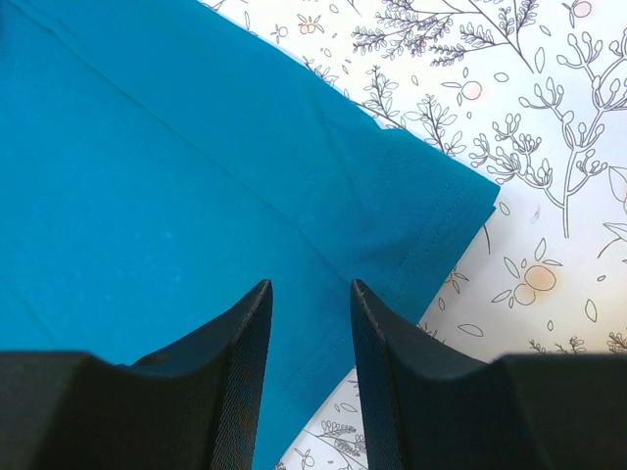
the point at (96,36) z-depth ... 25 centimeters
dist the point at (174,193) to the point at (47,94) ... 13 centimeters
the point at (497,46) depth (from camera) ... 18 centimeters
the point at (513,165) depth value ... 18 centimeters
